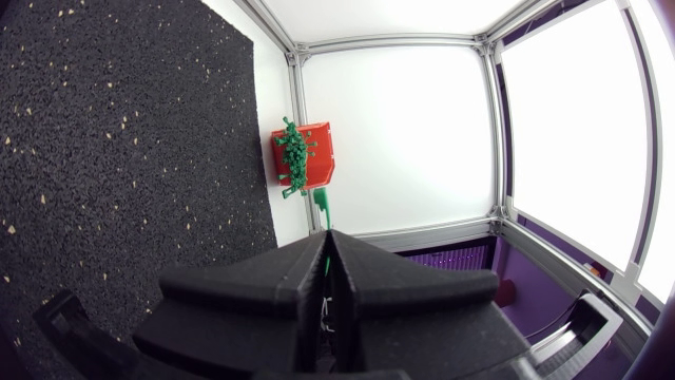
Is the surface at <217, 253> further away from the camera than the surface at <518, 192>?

No.

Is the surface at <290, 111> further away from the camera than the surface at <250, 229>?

Yes.

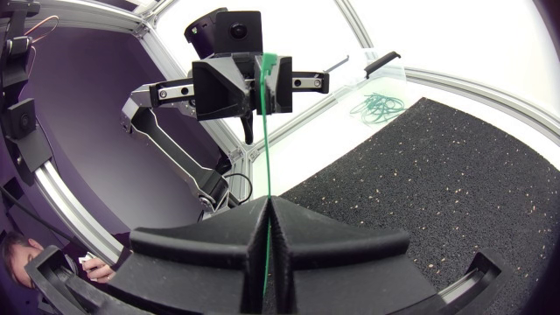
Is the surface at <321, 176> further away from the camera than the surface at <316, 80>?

Yes.

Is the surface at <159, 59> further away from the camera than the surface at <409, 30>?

Yes.

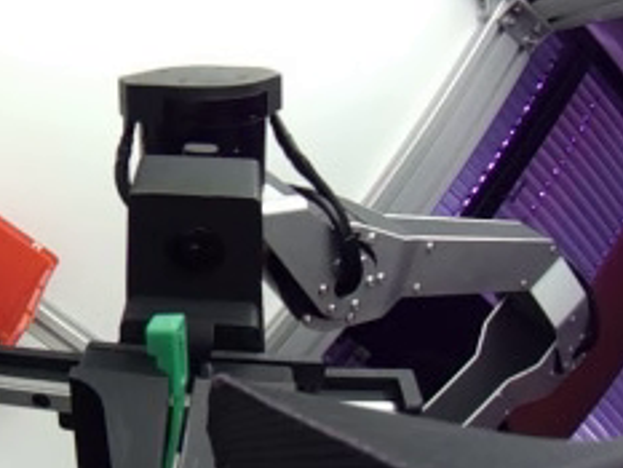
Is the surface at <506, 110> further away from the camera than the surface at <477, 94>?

Yes.

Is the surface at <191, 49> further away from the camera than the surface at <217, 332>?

Yes.

